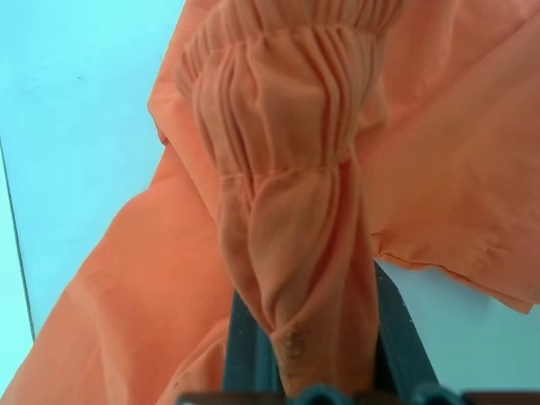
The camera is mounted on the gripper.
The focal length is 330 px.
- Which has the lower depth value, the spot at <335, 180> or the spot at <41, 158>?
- The spot at <335, 180>.
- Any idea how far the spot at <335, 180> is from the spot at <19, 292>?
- Approximately 10.4 inches.
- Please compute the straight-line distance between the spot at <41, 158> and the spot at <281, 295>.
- Approximately 10.9 inches.
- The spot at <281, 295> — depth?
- Approximately 2.3 inches.
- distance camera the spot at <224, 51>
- Approximately 2.4 inches.
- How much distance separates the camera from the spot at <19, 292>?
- Approximately 9.1 inches.
